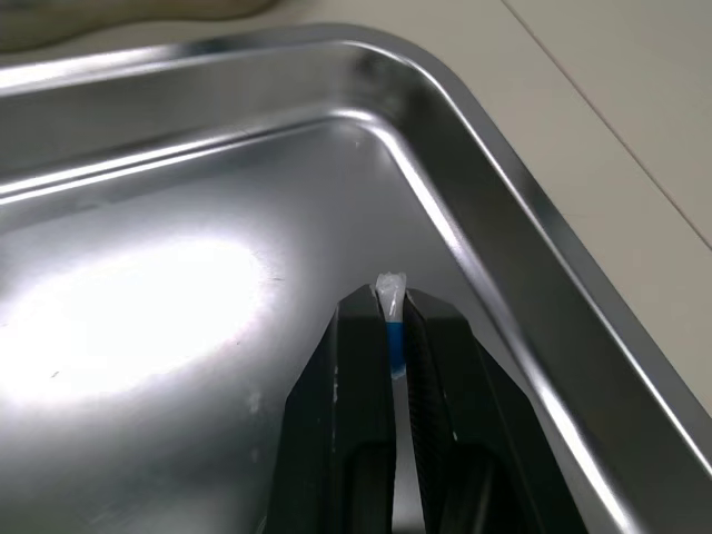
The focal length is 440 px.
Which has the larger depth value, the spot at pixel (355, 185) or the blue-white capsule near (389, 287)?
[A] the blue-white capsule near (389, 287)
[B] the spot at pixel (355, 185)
[B] the spot at pixel (355, 185)
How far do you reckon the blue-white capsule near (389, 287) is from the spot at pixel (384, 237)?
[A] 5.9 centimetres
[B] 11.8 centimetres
[A] 5.9 centimetres
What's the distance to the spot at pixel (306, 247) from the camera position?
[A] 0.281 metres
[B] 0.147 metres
[B] 0.147 metres
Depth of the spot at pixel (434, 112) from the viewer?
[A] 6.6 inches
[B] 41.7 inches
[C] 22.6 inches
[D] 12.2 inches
[A] 6.6 inches
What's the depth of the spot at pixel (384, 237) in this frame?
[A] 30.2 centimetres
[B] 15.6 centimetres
[B] 15.6 centimetres
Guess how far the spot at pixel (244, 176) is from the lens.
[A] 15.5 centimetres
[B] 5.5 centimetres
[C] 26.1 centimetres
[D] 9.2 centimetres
[A] 15.5 centimetres
